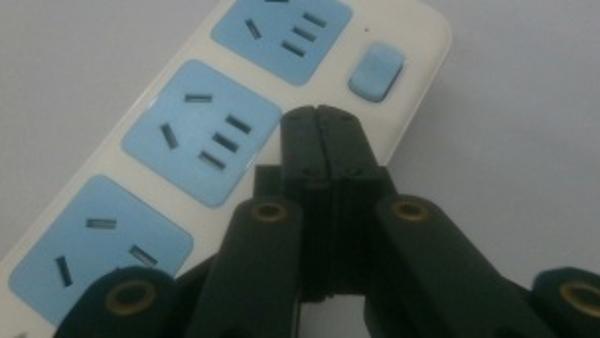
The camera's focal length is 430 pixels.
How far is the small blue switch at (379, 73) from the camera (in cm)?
12.4
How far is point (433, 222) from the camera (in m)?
0.068
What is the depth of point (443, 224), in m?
0.068
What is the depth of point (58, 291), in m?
0.102
